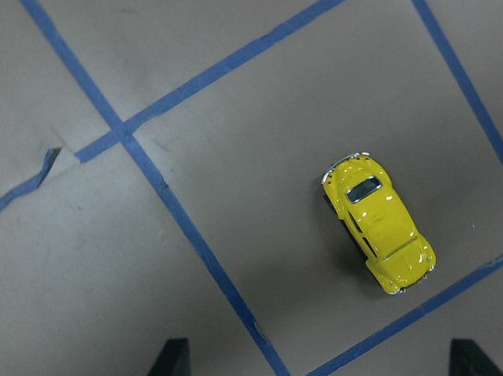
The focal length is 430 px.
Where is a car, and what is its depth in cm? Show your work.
Pixel: (360, 194)
Opposite edges: (341, 160), (414, 282)
Size in the image = sqrt((414 - 341)^2 + (282 - 160)^2) = 142 px
True size: about 10.6 cm
Depth = focal length * true size / size in the image = 430 * 10.6 / 142 = 32.1 cm
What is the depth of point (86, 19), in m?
0.302
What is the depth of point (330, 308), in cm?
34.1
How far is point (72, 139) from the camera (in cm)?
31.0
